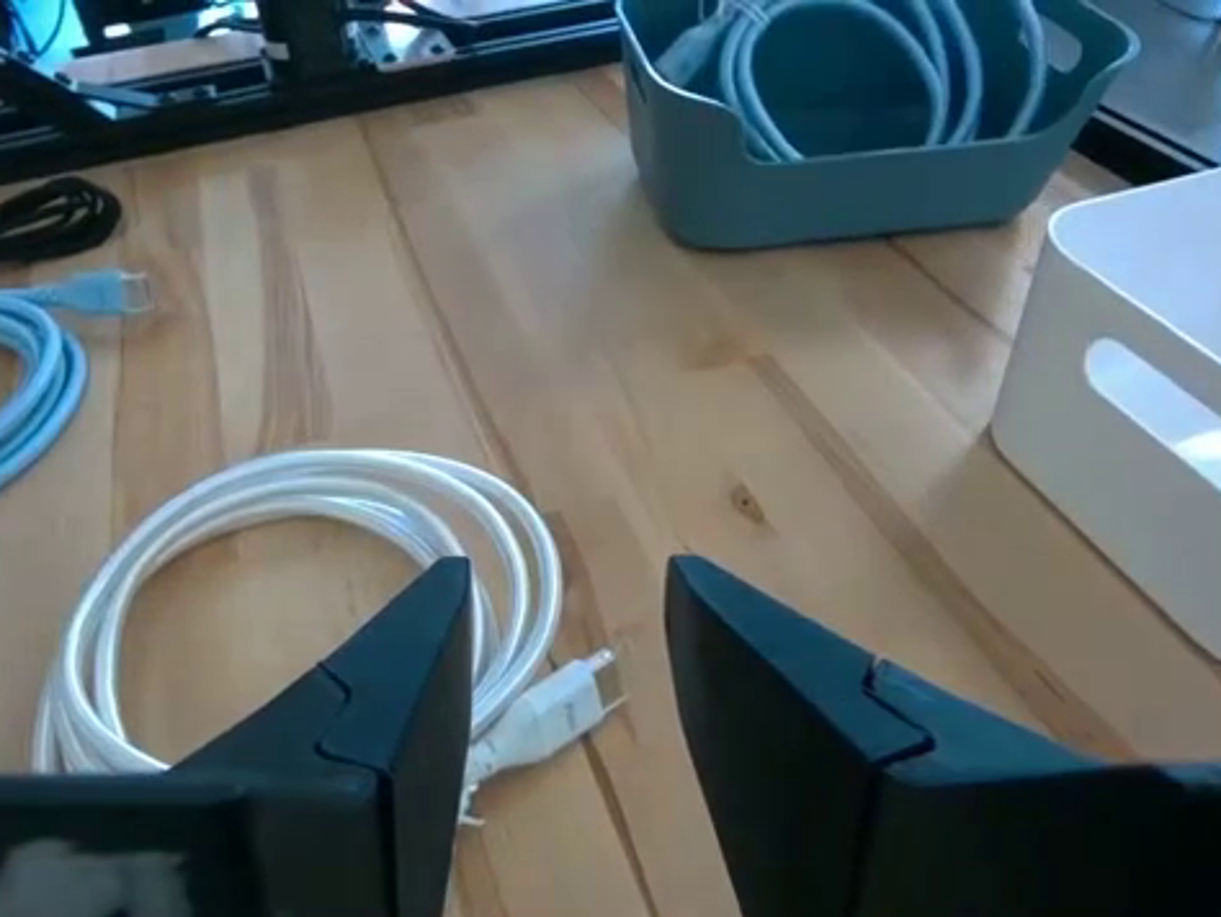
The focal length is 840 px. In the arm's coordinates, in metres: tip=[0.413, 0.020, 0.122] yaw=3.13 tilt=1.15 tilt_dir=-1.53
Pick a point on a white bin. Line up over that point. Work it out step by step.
White bin: at (1168, 397)
Spot straight below the gripper: below the picture
Error right in the picture ≈ 0.171 m
Error up in the picture ≈ 0.117 m
Picture right, in the arm's axes = (cos(yaw), sin(yaw)) = (cos(3.13), sin(3.13)) = (-1.000, 0.012)
Picture up, in the arm's axes = (-sin(yaw), cos(yaw)) = (-0.012, -1.000)
Move = error right × picture right + error up × picture up = 0.171 × (-1.000, 0.012) + 0.117 × (-0.012, -1.000) = (-0.172, -0.115) m
Target = tip + move = (0.413, 0.020) + (-0.172, -0.115) = (0.241, -0.095) m
Distance to move = √((-0.172)² + (-0.115)²) = 0.207 m
Already lined up (within 0.02 m)? 0.207 ≥ 0.02, so no
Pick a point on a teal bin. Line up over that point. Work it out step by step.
Teal bin: at (841, 91)
Spot straight below the gripper: below the picture
Error right in the picture ≈ 0.160 m
Error up in the picture ≈ 0.398 m
Picture right, in the arm's axes = (cos(yaw), sin(yaw)) = (cos(3.13), sin(3.13)) = (-1.000, 0.012)
Picture up, in the arm's axes = (-sin(yaw), cos(yaw)) = (-0.012, -1.000)
Move = error right × picture right + error up × picture up = 0.160 × (-1.000, 0.012) + 0.398 × (-0.012, -1.000) = (-0.165, -0.396) m
Target = tip + move = (0.413, 0.020) + (-0.165, -0.396) = (0.248, -0.376) m
Distance to move = √((-0.165)² + (-0.396)²) = 0.429 m
Already lined up (within 0.02 m)? 0.429 ≥ 0.02, so no
